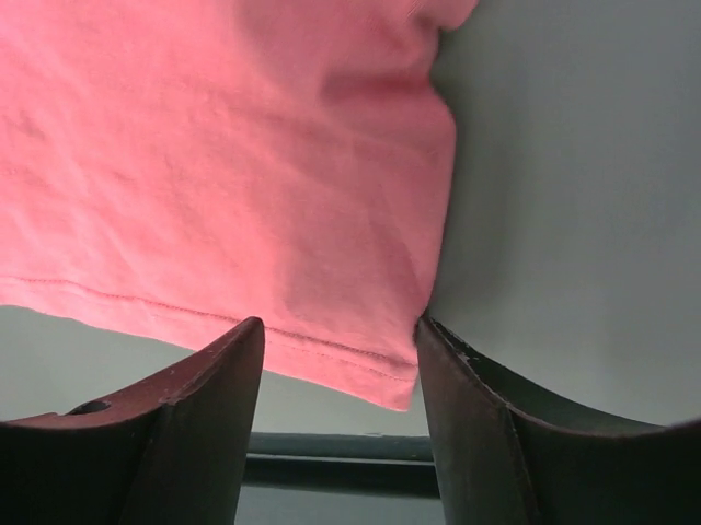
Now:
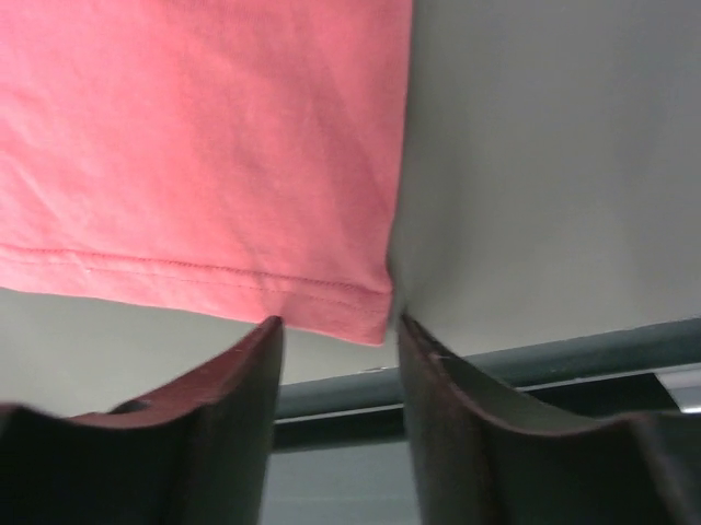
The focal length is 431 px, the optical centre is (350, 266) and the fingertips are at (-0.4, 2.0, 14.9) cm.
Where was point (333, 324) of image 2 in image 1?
[363, 387]
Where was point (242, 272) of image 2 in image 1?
[287, 334]
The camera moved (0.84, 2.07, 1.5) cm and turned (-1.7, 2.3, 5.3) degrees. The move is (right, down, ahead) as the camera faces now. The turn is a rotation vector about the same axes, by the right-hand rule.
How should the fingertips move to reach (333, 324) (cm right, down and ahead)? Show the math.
Same point in image 1: (363, 387)
Lens distortion: small
Without the rotation = (363, 387) rotated by (1.7, -2.3, -5.3) degrees = (356, 372)
Disparity in y = 372 - 324 = 48 px
Pixels from centre = 372 - 266 = 106 px
Depth = (focal length * move down - pixels from centre * move ahead) / disparity = (431 * 2.07 - 106 * 1.5) / 48 = (892.17 - 159) / 48 = 733.17 / 48 = 15.3 cm
Right of the camera = (x - centre x) * depth / focal length = (333 - 350) * 15.3 / 431 = -0.6 cm
Down from the camera = (y - centre y) * depth / focal length = (324 - 266) * 15.3 / 431 = 2.1 cm
Offset = (right, down, depth) - fingertips = (-0.6, 2.1, 15.3) - (-0.4, 2.0, 14.9) = (-0.2, 0.1, 0.4) cm
Between the fingers? yes
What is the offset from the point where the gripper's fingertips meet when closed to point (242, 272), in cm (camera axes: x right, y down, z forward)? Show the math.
Same point in image 1: (287, 334)
Lens distortion: small
Without the rotation = (287, 334) rotated by (1.7, -2.3, -5.3) degrees = (276, 328)
Disparity in y = 328 - 272 = 56 px
Pixels from centre = 328 - 266 = 62 px
Depth = (focal length * move down - pixels from centre * move ahead) / disparity = (431 * 2.07 - 62 * 1.5) / 56 = (892.17 - 93) / 56 = 799.17 / 56 = 14.3 cm
Right of the camera = (x - centre x) * depth / focal length = (242 - 350) * 14.3 / 431 = -3.6 cm
Down from the camera = (y - centre y) * depth / focal length = (272 - 266) * 14.3 / 431 = 0.2 cm
Offset = (right, down, depth) - fingertips = (-3.6, 0.2, 14.3) - (-0.4, 2.0, 14.9) = (-3.2, -1.8, -0.6) cm
Between the fingers? maybe
